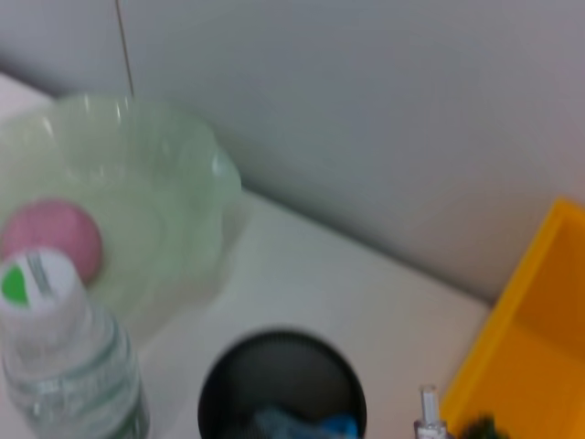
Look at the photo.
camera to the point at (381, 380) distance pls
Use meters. Estimated at 0.40 m.
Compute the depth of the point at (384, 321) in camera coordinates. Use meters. The point at (384, 321) sits about 0.43 m away.
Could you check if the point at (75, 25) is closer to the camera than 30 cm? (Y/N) N
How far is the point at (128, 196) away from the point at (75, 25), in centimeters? Somewhere around 16 cm.
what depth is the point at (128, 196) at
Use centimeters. I'd estimate 49 cm.
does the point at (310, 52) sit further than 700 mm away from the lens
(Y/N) N
